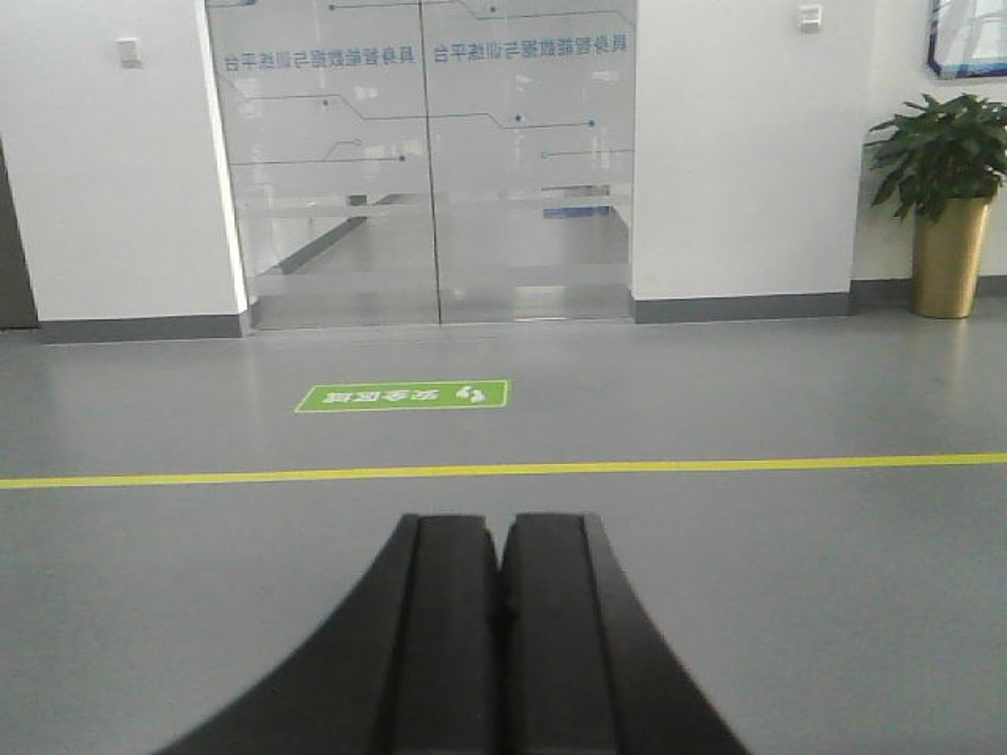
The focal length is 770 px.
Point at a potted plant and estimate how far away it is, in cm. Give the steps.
Position in the image: (941, 156)
Edges: (936, 101), (936, 316)
Size in pixels = 316 - 101 = 215 px
Real size ~ 89.0 cm
Distance = focal length * real size / size in pixels = 770 * 89.0 / 215 = 318.7 cm
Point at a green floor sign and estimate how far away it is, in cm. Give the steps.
Position in the image: (449, 394)
Edges: (304, 399), (508, 393)
Size in pixels = sqrt((508 - 304)**2 + (399 - 393)**2) = 204 px
Real size ~ 73.0 cm
Distance = focal length * real size / size in pixels = 770 * 73.0 / 204 = 275.5 cm
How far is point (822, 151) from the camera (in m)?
3.224
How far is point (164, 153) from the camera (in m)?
3.327
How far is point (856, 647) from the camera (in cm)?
142.7
